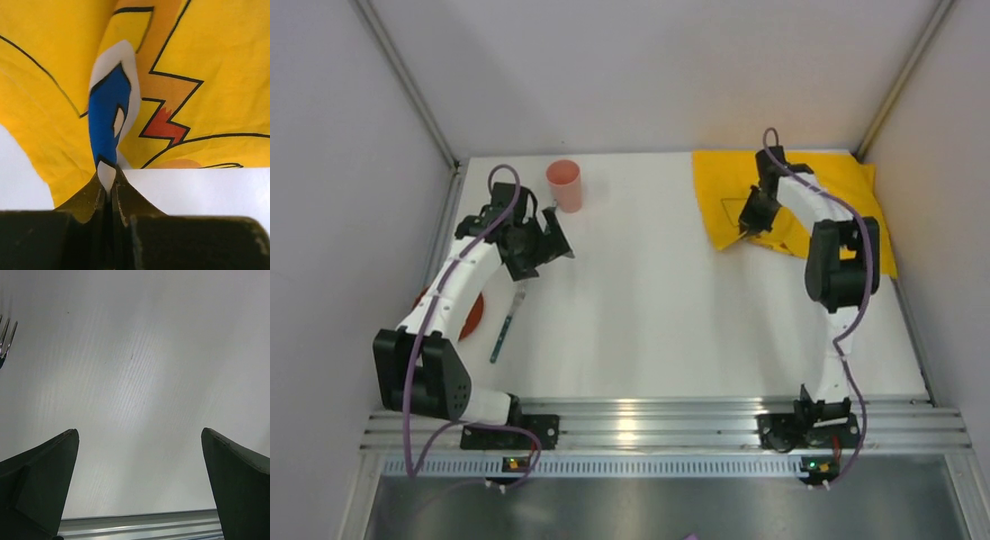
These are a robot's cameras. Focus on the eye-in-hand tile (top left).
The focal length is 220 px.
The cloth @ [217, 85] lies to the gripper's right.
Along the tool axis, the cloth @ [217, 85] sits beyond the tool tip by 2.5 centimeters.
